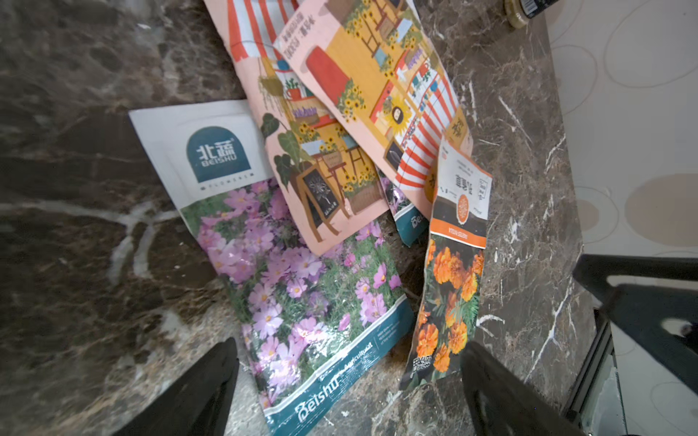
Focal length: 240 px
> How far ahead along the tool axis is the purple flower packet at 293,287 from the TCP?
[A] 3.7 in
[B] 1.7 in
B
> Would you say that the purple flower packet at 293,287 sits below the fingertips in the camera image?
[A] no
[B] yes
A
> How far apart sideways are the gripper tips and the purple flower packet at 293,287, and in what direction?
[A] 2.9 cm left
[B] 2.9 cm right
A
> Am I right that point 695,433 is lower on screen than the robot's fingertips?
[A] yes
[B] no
A
